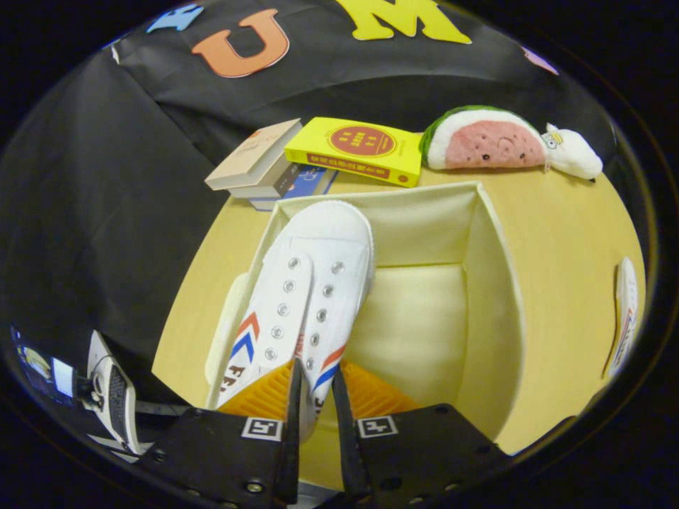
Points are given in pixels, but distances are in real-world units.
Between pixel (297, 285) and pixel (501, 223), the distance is 35 centimeters.
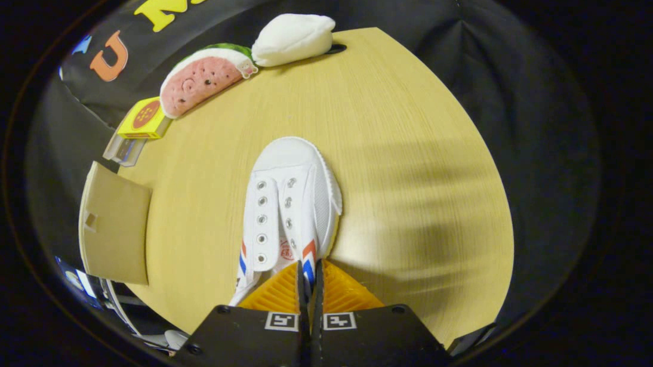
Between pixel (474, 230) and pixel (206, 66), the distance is 53 centimeters.
